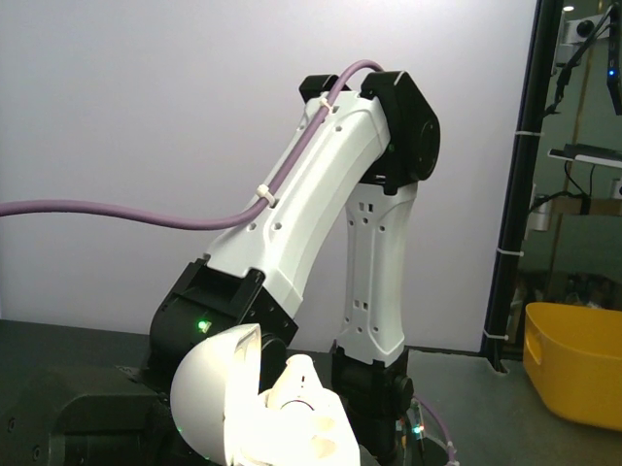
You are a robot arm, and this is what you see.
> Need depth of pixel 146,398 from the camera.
around 209 millimetres
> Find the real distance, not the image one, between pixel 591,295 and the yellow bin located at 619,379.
around 2478 millimetres
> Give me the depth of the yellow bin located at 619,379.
around 568 millimetres
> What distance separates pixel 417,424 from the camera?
around 561 millimetres
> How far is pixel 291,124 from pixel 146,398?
around 617 millimetres
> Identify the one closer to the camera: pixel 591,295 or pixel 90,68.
pixel 90,68
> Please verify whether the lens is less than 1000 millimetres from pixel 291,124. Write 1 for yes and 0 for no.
1
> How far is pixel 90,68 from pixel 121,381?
around 729 millimetres
